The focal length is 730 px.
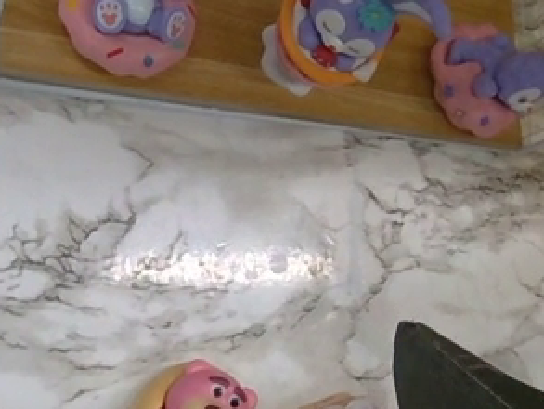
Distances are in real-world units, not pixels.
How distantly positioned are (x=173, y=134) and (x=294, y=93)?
0.065 meters

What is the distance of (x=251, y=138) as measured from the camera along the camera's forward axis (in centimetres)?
36.8

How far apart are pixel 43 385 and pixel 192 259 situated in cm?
8.9

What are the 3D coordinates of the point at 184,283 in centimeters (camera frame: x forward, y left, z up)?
(33.8, 4.1, -3.7)

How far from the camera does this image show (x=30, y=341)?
0.991 ft

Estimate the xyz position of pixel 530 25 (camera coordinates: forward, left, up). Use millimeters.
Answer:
(469, -159, 111)

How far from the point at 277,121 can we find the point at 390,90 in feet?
0.215

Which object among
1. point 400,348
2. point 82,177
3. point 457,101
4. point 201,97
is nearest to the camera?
point 400,348

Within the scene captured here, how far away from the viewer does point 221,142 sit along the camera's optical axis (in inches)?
14.19

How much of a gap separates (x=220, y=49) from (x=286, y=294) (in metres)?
0.124

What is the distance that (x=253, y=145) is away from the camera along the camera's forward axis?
368 mm

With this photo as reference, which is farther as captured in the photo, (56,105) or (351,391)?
(351,391)

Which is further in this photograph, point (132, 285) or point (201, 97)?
point (201, 97)

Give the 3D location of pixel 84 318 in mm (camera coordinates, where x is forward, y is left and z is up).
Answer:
(314, 83, -50)

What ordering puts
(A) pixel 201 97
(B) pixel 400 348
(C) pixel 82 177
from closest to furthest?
(B) pixel 400 348
(C) pixel 82 177
(A) pixel 201 97

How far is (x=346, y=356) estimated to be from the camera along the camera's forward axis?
0.367 m

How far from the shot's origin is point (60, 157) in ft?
1.061

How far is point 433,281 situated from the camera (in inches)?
15.72

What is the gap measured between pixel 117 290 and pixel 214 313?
48mm

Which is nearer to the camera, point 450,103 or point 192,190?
point 192,190

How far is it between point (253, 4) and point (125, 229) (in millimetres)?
131

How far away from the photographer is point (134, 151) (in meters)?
0.340

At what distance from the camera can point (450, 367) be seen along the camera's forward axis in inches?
4.55
